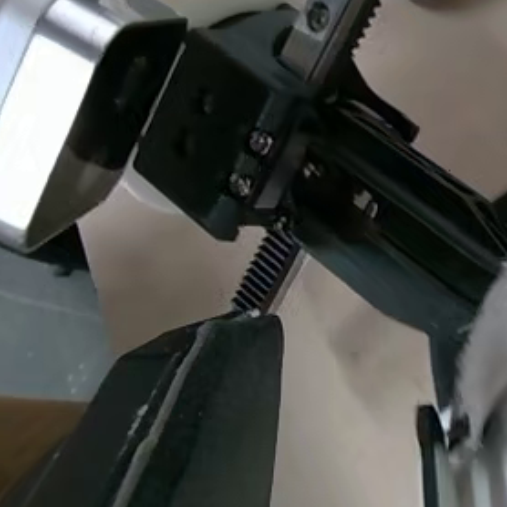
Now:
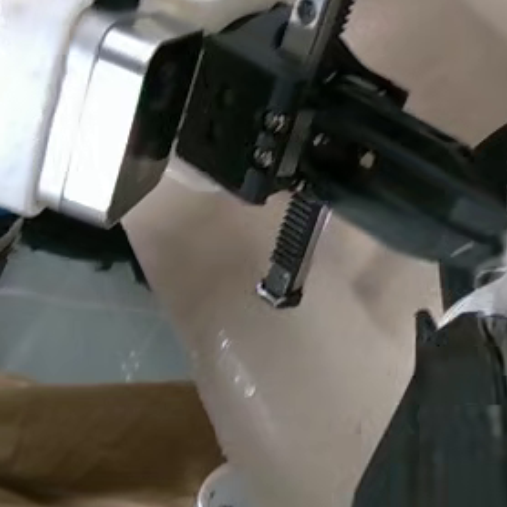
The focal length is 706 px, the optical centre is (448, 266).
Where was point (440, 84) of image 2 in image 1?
[458, 131]
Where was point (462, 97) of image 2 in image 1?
[487, 146]
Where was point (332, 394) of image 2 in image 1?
[294, 473]
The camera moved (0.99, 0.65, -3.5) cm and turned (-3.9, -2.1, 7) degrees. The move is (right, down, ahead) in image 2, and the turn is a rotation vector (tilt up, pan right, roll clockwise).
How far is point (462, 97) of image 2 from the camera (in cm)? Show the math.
Same point in image 1: (487, 146)
Lens distortion: small
With the camera's turn undone = (487, 146) rotated by (3.9, 2.1, -7) degrees = (496, 90)
Shift in x = 496 - 462 = 34 px
Pixels from centre = 496 - 448 = 48 px
Depth = (focal length * move right - pixels from centre * move ahead) / shift = (706 * 0.99 - 48 * (-3.5)) / 34 = (698.94 - (-168)) / 34 = 866.94 / 34 = 25.5 cm
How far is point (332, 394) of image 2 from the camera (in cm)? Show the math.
Same point in image 1: (294, 473)
Lens distortion: small
With the camera's turn undone = (294, 473) rotated by (3.9, 2.1, -7) degrees = (346, 436)
Shift in y = 436 - 394 = 42 px
Pixels from centre = 436 - 266 = 170 px
Depth = (focal length * move down - pixels from centre * move ahead) / shift = (706 * 0.65 - 170 * (-3.5)) / 42 = (458.9 - (-595)) / 42 = 1053.9 / 42 = 25.1 cm
